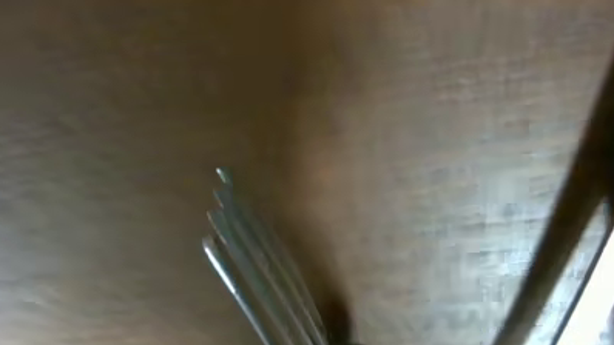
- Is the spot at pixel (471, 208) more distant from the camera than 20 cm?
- No
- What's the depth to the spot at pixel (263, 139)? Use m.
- ~0.080 m
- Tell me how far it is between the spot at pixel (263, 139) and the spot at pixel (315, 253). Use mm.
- ~23 mm
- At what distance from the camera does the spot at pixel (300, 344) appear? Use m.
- ~0.093 m
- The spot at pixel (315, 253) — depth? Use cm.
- ~8.9 cm
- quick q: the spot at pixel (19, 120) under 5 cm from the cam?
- No
